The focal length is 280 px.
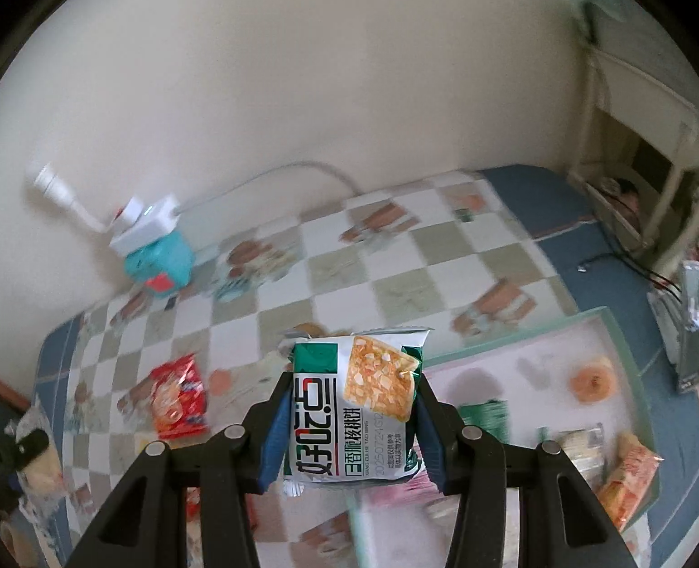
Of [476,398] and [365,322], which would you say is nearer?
[476,398]

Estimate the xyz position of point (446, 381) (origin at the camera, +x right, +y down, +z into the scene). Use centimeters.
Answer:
(8.6, 8.4, 22.4)

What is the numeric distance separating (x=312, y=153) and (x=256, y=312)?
8.52 inches

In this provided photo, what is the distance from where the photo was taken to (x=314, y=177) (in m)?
0.370

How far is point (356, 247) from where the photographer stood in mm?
340

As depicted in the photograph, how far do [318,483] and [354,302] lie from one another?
217 millimetres

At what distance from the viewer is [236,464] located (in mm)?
60

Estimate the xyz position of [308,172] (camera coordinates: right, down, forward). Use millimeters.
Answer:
(-56, -155, 363)

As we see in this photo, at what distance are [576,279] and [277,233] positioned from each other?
0.402 metres

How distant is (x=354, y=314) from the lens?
0.933 feet

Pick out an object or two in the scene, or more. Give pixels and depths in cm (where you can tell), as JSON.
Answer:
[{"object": "white cable", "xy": [299, 163]}, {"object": "white rack", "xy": [639, 167]}, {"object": "red snack packet", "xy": [180, 401], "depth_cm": 22.7}, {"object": "green packet", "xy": [488, 417], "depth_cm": 17.6}, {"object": "pale tray", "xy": [617, 323]}, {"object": "orange round snack", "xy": [592, 383]}]

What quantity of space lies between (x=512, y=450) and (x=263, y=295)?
30.4 cm

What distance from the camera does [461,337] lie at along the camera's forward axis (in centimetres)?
24.8

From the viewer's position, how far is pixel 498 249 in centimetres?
30.2

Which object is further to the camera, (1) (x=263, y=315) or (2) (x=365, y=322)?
(1) (x=263, y=315)

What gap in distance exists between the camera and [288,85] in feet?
0.861

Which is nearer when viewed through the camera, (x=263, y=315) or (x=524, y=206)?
(x=263, y=315)

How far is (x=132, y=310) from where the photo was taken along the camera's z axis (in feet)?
1.177
